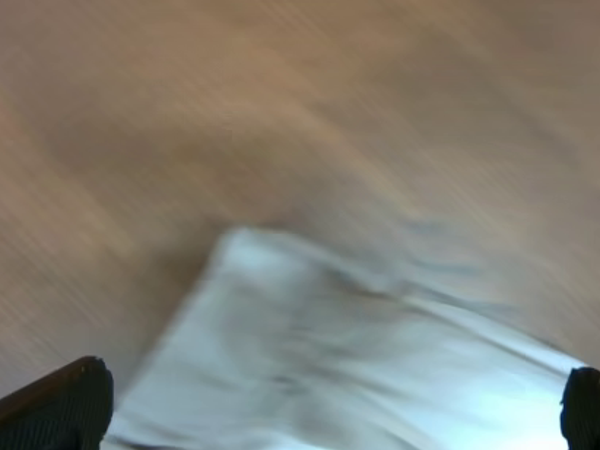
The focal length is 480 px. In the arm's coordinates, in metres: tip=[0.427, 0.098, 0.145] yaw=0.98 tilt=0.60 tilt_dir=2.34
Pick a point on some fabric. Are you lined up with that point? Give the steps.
Fabric: at (327, 371)
Spot straight below the gripper: (293, 320)
Error right in the picture ~ 0.017 m
Error up in the picture ~ -0.026 m
Picture right, in the arm's axes = (cos(yaw), sin(yaw)) = (cos(0.98), sin(0.98)) = (0.557, 0.830)
Picture up, in the arm's axes = (-sin(yaw), cos(yaw)) = (-0.830, 0.557)
Move = error right * picture right + error up * picture up = 0.017 * (0.557, 0.830) + (-0.026) * (-0.830, 0.557) = (0.031, 0.000) m
New position = tip + move = (0.427, 0.098) + (0.031, 0.000) = (0.458, 0.098) m
Length of the move = sqrt(0.031**2 + 0.000**2) = 0.031 m
Lined up (within 0.02 m)? 0.031 >= 0.02, so no
